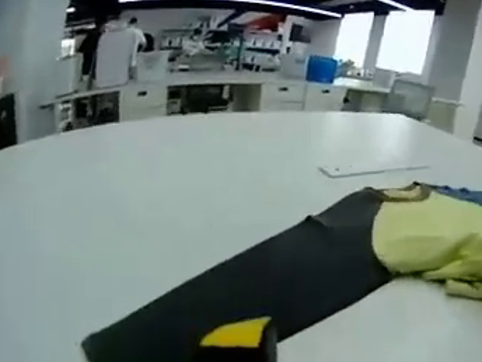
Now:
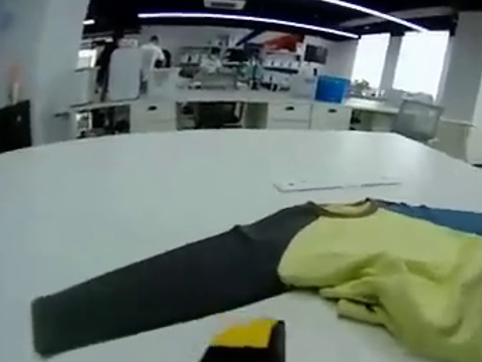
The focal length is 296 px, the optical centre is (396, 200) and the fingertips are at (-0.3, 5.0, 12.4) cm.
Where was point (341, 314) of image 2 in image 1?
[450, 293]
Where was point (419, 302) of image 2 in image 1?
out of view
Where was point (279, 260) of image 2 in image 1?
[372, 248]
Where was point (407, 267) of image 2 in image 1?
out of view
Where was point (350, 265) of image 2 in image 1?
[450, 248]
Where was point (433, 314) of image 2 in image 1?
out of view
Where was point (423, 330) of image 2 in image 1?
out of view
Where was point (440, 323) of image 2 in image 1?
out of view
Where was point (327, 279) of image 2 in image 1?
[431, 263]
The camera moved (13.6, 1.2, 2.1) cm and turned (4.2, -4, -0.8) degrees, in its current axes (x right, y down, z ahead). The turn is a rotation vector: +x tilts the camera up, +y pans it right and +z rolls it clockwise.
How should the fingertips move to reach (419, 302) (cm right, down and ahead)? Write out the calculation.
Same point in image 1: out of view, so can't triangulate
Estimated depth ≈ 26.0 cm
Right of the camera ≈ 2.2 cm
Down from the camera ≈ 9.4 cm
Offset = (right, down, depth) − fingertips = (2.2, 9.4, 26.0) − (-0.3, 5.0, 12.4) = (2.5, 4.4, 13.6) cm
Between the fingers? no
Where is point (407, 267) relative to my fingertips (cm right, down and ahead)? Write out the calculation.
Same point in image 1: out of view, so can't triangulate
Estimated depth ≈ 30.2 cm
Right of the camera = (x − centre x) × depth ÷ focal length = (407 − 396) × 30.2 ÷ 296 = 1.1 cm
Down from the camera = (y − centre y) × depth ÷ focal length = (267 − 200) × 30.2 ÷ 296 = 6.8 cm
Offset = (right, down, depth) − fingertips = (1.1, 6.8, 30.2) − (-0.3, 5.0, 12.4) = (1.4, 1.8, 17.8) cm
Between the fingers? no
